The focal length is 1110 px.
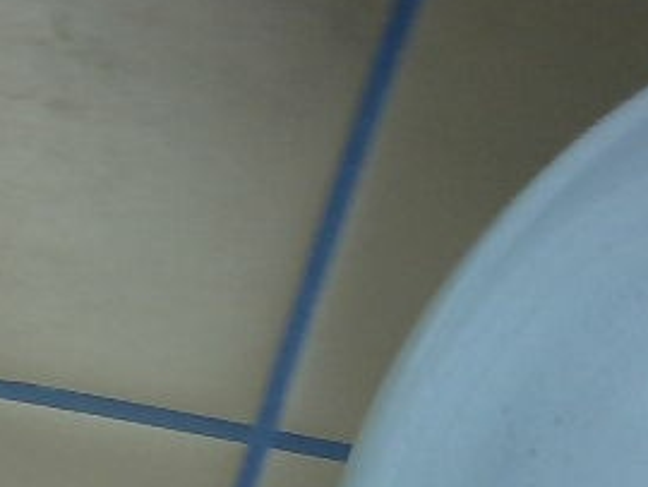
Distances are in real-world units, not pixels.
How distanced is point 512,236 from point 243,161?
27.1 cm

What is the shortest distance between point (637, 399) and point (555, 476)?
0.065ft

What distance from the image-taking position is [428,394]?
173 millimetres

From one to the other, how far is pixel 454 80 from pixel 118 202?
0.137 meters

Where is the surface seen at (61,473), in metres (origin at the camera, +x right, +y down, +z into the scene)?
(-0.117, 0.103, 0.484)

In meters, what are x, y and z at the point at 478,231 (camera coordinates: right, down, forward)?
(0.061, -0.004, 0.456)

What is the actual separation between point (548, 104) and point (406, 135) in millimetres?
54

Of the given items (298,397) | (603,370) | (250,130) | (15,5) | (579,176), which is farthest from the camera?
(298,397)

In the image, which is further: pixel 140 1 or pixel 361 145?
pixel 361 145

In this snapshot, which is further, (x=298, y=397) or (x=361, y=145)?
(x=298, y=397)

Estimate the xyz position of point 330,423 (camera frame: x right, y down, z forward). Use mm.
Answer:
(3, 79, 486)

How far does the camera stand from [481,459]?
0.186m

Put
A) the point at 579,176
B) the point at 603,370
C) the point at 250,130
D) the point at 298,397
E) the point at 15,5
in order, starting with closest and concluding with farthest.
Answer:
the point at 579,176, the point at 603,370, the point at 15,5, the point at 250,130, the point at 298,397

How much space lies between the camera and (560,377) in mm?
191

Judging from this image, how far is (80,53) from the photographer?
0.412 metres

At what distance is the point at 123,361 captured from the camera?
464mm

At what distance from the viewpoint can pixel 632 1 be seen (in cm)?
42.6

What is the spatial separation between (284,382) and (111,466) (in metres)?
0.088

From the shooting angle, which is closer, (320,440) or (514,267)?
(514,267)

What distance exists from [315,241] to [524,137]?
0.089m

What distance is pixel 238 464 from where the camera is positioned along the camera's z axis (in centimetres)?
49.0

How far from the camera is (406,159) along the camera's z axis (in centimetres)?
44.1

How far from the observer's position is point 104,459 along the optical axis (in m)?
0.483
